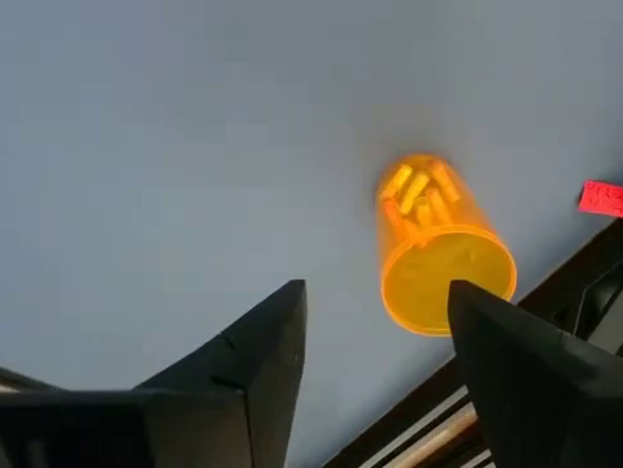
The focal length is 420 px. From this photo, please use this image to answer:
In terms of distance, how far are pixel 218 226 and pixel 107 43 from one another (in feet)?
0.270

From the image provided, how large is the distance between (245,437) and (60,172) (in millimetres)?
170

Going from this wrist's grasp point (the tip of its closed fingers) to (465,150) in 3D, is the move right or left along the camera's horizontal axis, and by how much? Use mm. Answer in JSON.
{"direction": "right", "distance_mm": 43}

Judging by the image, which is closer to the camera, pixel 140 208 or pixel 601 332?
pixel 601 332

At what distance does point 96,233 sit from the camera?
0.205 metres

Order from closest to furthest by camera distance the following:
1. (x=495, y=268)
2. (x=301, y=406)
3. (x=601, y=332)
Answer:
(x=495, y=268) → (x=601, y=332) → (x=301, y=406)

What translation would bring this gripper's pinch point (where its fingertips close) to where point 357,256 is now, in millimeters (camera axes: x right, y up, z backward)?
(2, 8, -93)

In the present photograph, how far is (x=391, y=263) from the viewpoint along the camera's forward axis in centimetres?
12.8

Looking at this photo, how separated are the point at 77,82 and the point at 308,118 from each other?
0.089 m

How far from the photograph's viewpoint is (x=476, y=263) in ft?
0.424

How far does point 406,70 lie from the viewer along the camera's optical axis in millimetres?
156

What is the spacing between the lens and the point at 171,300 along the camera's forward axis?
22.3 cm

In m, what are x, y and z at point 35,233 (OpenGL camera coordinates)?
(-0.127, 0.000, -0.208)

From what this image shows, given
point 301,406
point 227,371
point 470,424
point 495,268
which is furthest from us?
point 301,406

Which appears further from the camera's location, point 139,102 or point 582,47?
point 139,102

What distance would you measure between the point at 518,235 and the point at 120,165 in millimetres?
177

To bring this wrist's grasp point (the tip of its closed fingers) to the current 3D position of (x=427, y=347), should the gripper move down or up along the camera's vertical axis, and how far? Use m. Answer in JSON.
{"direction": "down", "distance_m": 0.043}

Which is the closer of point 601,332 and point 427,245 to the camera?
point 427,245

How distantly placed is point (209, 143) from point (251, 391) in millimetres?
133

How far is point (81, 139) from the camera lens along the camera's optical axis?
0.595 feet

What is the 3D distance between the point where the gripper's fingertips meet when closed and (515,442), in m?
0.043

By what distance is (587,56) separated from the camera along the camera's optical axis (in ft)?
0.482

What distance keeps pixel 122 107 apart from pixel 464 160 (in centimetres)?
13.8

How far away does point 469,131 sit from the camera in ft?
0.543

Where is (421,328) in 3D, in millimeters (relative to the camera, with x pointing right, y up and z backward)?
(36, -30, -135)

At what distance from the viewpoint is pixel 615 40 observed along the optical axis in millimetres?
143

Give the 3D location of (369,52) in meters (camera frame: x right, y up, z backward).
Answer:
(0.021, 0.066, -0.154)
